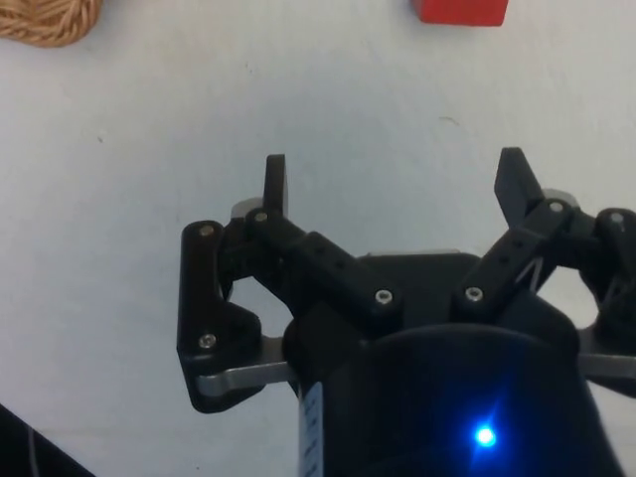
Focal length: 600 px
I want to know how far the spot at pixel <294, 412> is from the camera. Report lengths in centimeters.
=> About 68.0 cm
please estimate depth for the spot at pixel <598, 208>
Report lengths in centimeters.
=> About 50.5 cm
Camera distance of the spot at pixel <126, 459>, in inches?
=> About 28.8 in
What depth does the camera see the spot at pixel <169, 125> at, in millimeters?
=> About 446 mm
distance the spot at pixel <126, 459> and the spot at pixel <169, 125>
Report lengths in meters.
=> About 0.462 m
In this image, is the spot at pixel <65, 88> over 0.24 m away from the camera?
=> Yes
